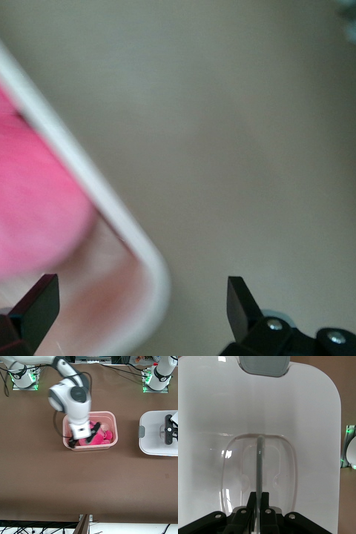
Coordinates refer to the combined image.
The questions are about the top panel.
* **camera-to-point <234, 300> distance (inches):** 5.2
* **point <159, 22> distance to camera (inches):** 14.3
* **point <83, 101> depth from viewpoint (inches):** 13.9
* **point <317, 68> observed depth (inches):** 16.2
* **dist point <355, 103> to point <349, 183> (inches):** 4.7
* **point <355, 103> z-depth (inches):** 16.9
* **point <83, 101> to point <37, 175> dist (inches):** 5.5
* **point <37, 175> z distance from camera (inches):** 9.9
